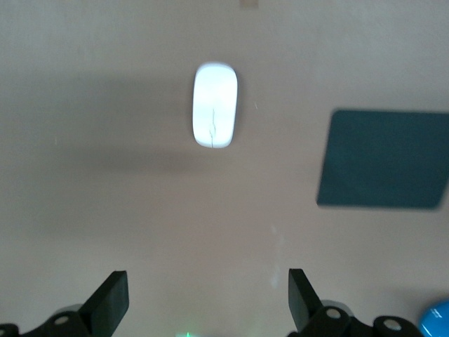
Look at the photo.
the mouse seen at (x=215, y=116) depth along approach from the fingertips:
8.9 inches.
